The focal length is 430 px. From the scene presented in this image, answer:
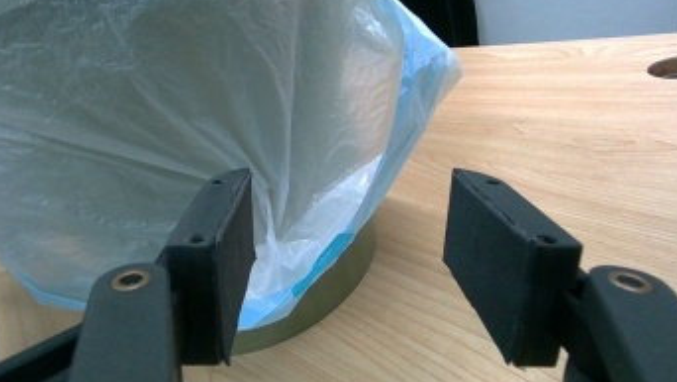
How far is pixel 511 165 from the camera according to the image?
0.32 metres

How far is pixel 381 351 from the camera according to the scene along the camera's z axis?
0.21 meters

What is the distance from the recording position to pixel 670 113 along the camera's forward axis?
0.31m

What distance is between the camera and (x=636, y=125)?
31.3 centimetres

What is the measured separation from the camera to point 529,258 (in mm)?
75

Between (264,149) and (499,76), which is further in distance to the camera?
(499,76)

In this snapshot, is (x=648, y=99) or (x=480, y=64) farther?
(x=480, y=64)

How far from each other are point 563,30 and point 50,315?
1.88m

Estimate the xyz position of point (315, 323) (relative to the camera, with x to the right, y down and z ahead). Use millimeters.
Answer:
(-13, 74, 242)

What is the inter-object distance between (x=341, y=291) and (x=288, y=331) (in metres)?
0.04

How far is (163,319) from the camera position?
63mm

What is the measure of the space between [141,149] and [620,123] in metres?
0.32

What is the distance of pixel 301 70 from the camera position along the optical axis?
0.577 ft

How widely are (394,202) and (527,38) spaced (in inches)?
69.25

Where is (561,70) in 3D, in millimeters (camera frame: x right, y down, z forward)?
(217, -119, 429)

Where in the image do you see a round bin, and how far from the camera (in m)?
(331, 287), 0.241 m

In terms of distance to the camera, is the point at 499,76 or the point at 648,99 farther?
the point at 499,76

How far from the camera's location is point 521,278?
7.7 centimetres
